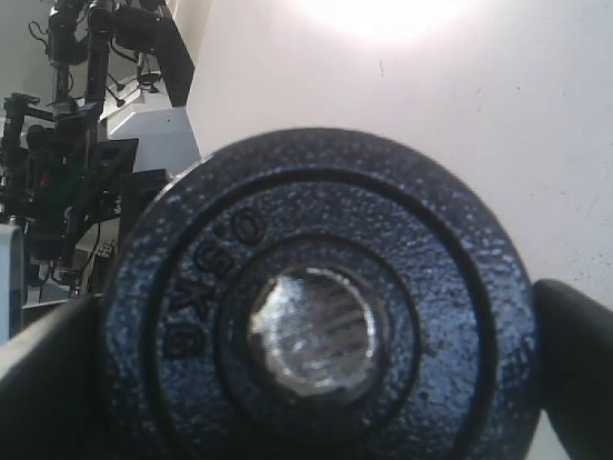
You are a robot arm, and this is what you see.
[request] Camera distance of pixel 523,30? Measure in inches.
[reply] 11 inches
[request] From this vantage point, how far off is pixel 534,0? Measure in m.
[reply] 0.28 meters
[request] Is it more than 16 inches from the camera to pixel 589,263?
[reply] no
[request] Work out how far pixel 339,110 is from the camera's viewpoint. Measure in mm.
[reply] 439 millimeters
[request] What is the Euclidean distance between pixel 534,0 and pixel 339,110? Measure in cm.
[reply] 19 centimeters
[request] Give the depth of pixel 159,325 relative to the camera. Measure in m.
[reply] 0.09 meters
